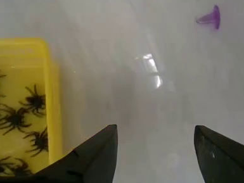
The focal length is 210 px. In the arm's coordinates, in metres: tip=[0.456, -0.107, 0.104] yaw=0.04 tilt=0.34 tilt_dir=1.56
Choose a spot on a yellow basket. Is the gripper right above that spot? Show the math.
Yellow basket: at (54, 90)
Spot straight below the gripper: (146, 116)
Offset right in the image ≈ -0.076 m
Offset up in the image ≈ 0.025 m
Image right, in the arm's axes = (cos(yaw), sin(yaw)) = (cos(0.04), sin(0.04)) = (0.999, 0.040)
Image up, in the arm's axes = (-sin(yaw), cos(yaw)) = (-0.040, 0.999)
Move = offset right × image right + offset up × image up = -0.076 × (0.999, 0.040) + 0.025 × (-0.040, 0.999) = (-0.077, 0.022) m
New position = tip + move = (0.456, -0.107) + (-0.077, 0.022) = (0.379, -0.085) m
Distance to move = √((-0.077)² + 0.022²) = 0.080 m
Lined up (within 0.02 m)? 0.080 ≥ 0.02, so no
